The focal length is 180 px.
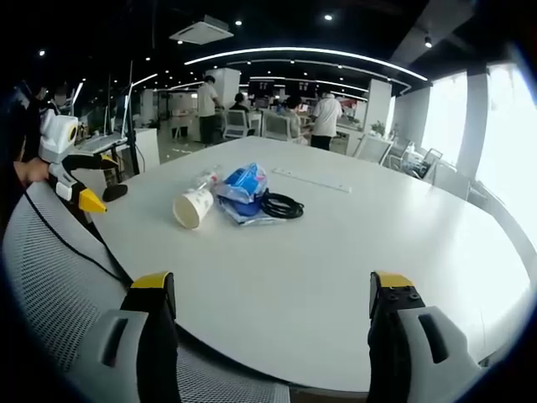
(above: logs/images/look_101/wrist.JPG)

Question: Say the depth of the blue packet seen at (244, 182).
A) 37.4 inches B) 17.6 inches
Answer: B) 17.6 inches

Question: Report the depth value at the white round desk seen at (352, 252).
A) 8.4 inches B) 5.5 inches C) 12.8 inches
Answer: C) 12.8 inches

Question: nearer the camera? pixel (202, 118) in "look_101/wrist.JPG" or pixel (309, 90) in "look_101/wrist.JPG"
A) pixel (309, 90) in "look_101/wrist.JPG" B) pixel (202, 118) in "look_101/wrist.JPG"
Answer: A) pixel (309, 90) in "look_101/wrist.JPG"

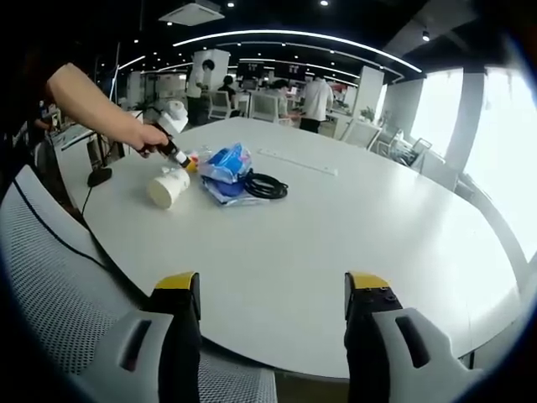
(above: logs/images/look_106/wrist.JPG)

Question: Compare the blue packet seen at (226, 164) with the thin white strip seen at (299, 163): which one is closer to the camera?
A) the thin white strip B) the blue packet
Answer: B) the blue packet

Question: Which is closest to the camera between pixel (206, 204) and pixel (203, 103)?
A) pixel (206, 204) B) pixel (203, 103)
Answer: A) pixel (206, 204)

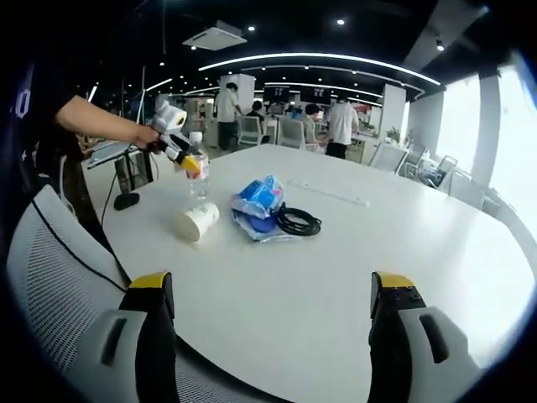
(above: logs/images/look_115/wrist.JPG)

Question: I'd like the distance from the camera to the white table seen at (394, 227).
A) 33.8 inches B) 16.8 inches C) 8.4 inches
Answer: B) 16.8 inches

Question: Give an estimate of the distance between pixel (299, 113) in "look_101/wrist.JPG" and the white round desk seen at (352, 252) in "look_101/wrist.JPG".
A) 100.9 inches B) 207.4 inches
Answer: A) 100.9 inches

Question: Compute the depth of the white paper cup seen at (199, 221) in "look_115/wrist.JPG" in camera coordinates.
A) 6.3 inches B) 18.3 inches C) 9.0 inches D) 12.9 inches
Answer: D) 12.9 inches

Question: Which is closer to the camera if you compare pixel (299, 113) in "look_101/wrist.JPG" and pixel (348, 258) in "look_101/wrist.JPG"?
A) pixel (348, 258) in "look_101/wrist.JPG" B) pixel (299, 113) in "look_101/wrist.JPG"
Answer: A) pixel (348, 258) in "look_101/wrist.JPG"

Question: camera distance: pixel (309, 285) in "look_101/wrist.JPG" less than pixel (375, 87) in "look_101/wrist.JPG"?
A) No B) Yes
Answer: B) Yes

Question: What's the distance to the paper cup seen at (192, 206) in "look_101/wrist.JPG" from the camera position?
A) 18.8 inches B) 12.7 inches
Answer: B) 12.7 inches

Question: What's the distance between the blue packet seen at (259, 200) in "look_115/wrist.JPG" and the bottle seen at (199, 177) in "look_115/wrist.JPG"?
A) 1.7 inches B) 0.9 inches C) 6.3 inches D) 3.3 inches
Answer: C) 6.3 inches

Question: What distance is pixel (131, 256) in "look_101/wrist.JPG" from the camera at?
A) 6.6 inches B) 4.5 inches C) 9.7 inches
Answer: C) 9.7 inches

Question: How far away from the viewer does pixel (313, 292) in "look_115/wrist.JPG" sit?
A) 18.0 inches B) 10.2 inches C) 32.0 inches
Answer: B) 10.2 inches

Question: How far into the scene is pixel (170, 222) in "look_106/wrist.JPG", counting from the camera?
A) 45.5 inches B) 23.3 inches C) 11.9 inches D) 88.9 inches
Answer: C) 11.9 inches

